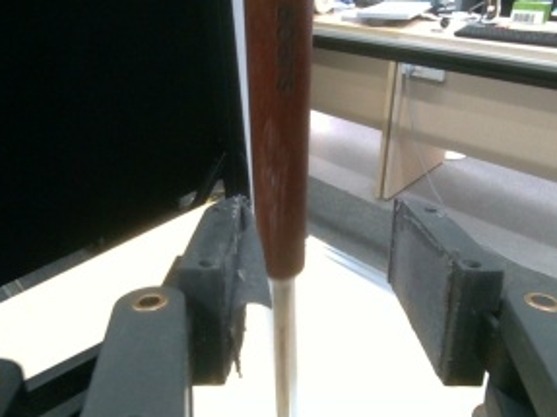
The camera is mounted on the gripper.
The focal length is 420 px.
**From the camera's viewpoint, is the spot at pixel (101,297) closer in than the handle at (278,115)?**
no

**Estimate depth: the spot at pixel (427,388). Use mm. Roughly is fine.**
Estimated at 449 millimeters.

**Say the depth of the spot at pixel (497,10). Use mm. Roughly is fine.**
It's 1858 millimeters away.

